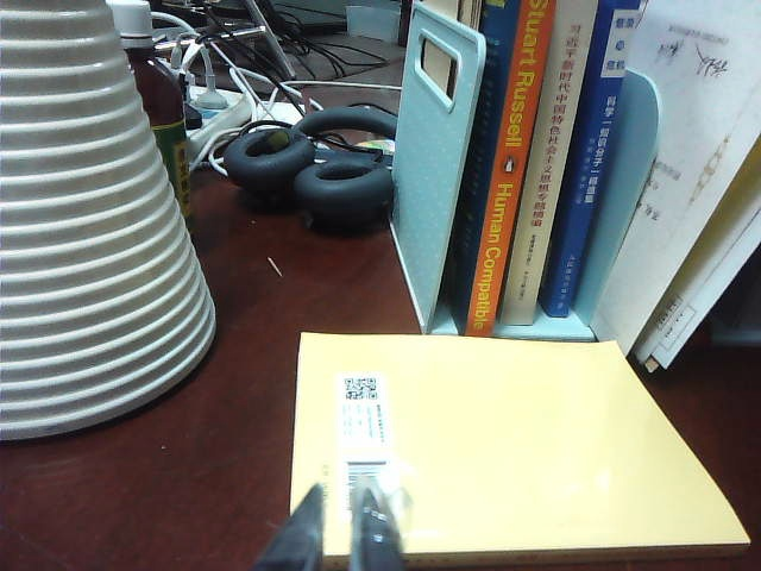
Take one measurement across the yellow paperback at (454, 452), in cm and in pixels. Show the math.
Physical size ≈ 19.1 cm
Edge pixels: (293, 452), (692, 452)
Apparent size = 692 - 293 = 399 px
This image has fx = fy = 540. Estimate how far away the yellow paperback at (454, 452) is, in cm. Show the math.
Depth = focal length × physical size / apparent size = 540 × 19.1 / 399 = 25.8 cm
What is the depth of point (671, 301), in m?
0.312
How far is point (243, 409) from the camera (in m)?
0.271
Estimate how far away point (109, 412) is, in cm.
25.7
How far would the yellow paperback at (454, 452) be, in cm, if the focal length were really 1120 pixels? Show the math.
Depth = focal length × physical size / apparent size = 1120 × 19.1 / 399 = 53.6 cm
